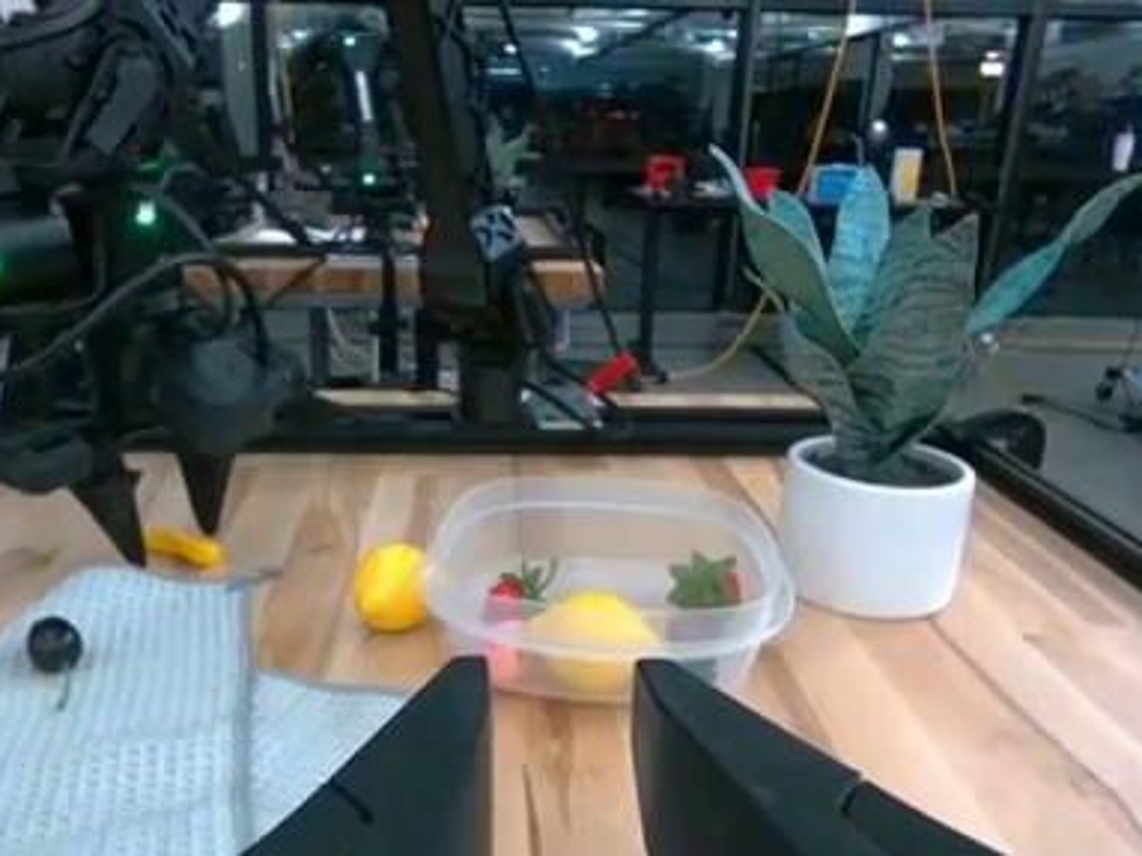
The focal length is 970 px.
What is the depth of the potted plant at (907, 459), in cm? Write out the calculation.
Physical size ≈ 20.3 cm
Edge pixels: (897, 615), (925, 204)
Size in the image = sqrt((925 - 897)^2 + (615 - 204)^2) = 412 px
Distance from the camera = focal length * physical size / size in the image = 970 * 20.3 / 412 = 47.8 cm
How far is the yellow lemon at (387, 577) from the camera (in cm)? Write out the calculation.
Physical size ≈ 4.1 cm
Edge pixels: (386, 547), (390, 631)
Size in the image = sqrt((390 - 386)^2 + (631 - 547)^2) = 84 px
Distance from the camera = focal length * physical size / size in the image = 970 * 4.1 / 84 = 47.3 cm
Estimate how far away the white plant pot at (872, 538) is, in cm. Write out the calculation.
Physical size ≈ 9.4 cm
Edge pixels: (779, 518), (965, 540)
Size in the image = sqrt((965 - 779)^2 + (540 - 518)^2) = 187 px
Distance from the camera = focal length * physical size / size in the image = 970 * 9.4 / 187 = 48.8 cm
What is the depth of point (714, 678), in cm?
41.3
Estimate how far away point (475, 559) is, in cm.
51.6
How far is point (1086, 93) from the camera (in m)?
4.029
